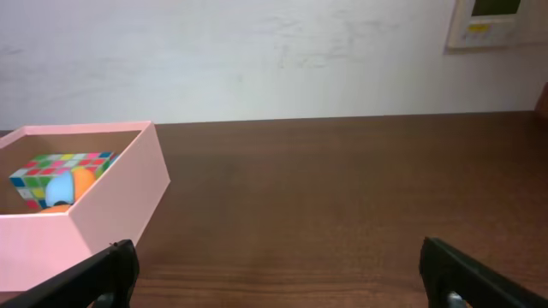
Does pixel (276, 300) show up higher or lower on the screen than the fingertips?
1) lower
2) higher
1) lower
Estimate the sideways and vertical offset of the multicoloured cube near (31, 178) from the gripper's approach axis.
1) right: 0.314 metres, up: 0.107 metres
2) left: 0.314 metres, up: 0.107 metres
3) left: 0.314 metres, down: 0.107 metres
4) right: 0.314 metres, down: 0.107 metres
3) left: 0.314 metres, down: 0.107 metres
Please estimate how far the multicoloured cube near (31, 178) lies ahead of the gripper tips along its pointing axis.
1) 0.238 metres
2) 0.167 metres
1) 0.238 metres
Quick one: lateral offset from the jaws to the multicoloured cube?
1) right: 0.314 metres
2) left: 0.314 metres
2) left: 0.314 metres
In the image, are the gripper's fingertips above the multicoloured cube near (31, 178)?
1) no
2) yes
1) no
